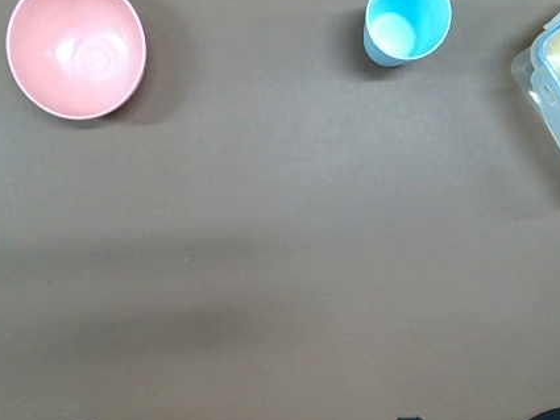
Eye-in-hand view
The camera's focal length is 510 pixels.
Question: distance from camera to the pink bowl located at x=75, y=48? Use m.
Answer: 0.537 m

Question: From the camera, how far is the spot at x=123, y=195? Use m.
Answer: 0.560 m

Question: Q: distance between the spot at x=328, y=187 and the spot at x=53, y=202? Use m.
Answer: 0.303 m

Question: Find the distance between the spot at x=53, y=202 and the camera. Use m.
Answer: 0.562 m

Question: Where along the depth axis is the spot at x=336, y=311, counting from the camera? Use m.
Answer: 0.566 m

Question: Let me know whether the spot at x=328, y=187 is farther from the camera than 1.2 m. (yes/no)
Answer: No

Question: How far apart, point to point, are the pink bowl located at x=75, y=48 and the spot at x=423, y=125? Use m.
Answer: 0.374 m

